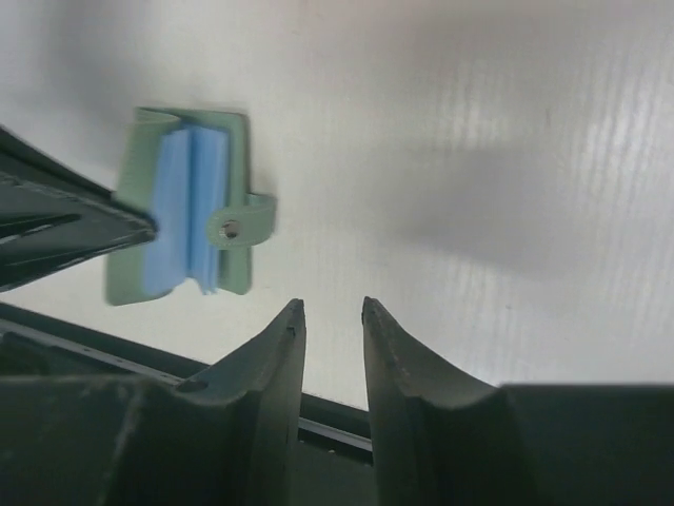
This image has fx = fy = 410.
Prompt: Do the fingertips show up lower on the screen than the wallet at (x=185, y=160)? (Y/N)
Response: Y

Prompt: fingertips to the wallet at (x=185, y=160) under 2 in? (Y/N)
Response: N

